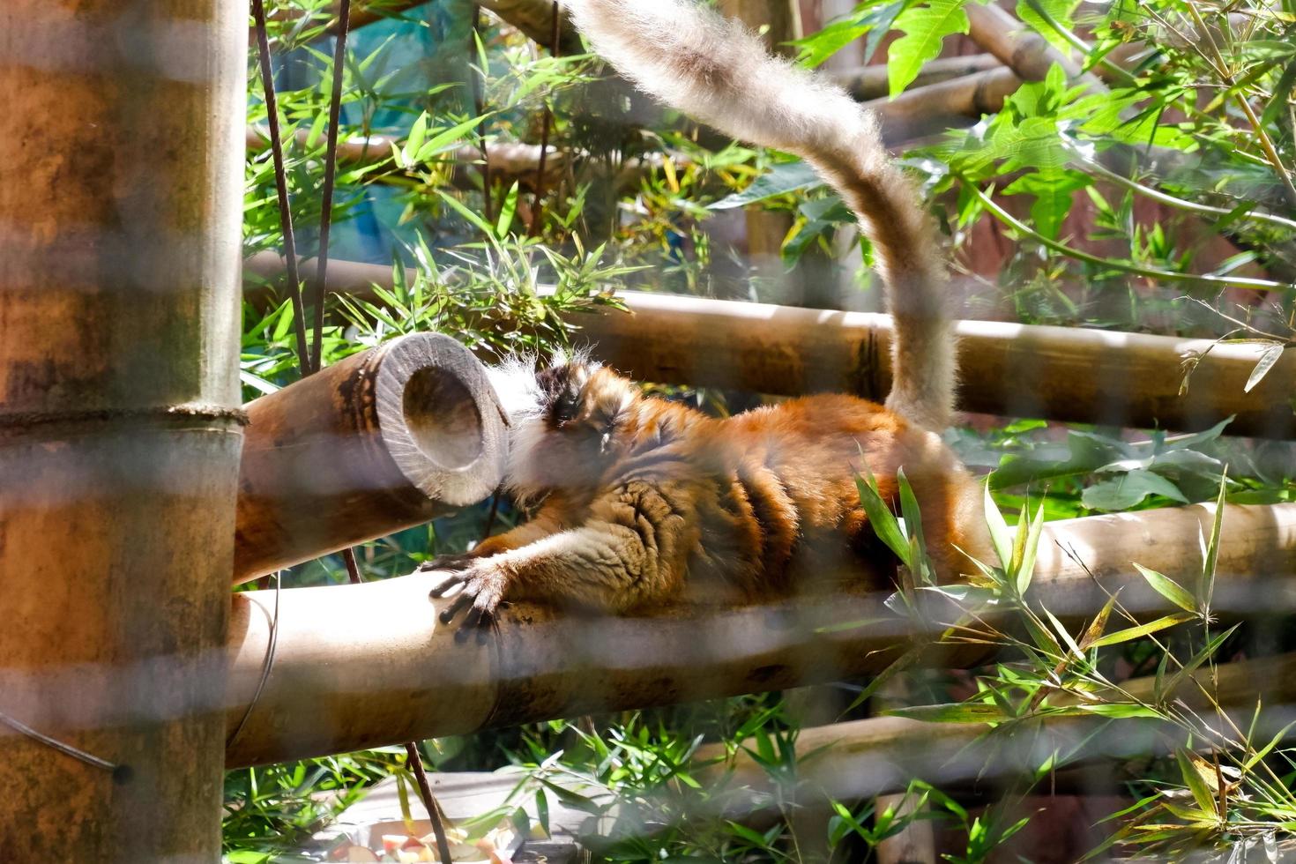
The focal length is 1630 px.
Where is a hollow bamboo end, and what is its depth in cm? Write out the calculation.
Pixel: (441, 419)
Opposite edges: (408, 336), (473, 502)
Size in pixels = √((473 - 408)² + (502 - 336)²) = 178 px
Physical size ≈ 11.1 cm
Depth = focal length × physical size / size in pixels = 1630 × 11.1 / 178 = 101.6 cm
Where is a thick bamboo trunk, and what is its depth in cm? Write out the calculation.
Pixel: (366, 452)
Opposite edges: (236, 525), (487, 383)
Size in pixels = √((487 - 236)² + (525 - 383)²) = 288 px
Physical size ≈ 17.5 cm
Depth = focal length × physical size / size in pixels = 1630 × 17.5 / 288 = 99.0 cm
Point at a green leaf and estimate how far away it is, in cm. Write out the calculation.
Pixel: (1212, 551)
Opposite edges: (1202, 610), (1224, 474)
Size in pixels = √((1224 - 1202)² + (610 - 474)²) = 138 px
Physical size ≈ 9.7 cm
Depth = focal length × physical size / size in pixels = 1630 × 9.7 / 138 = 114.6 cm
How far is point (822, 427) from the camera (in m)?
1.36
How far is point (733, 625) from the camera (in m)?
1.18
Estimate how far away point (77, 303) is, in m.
0.89
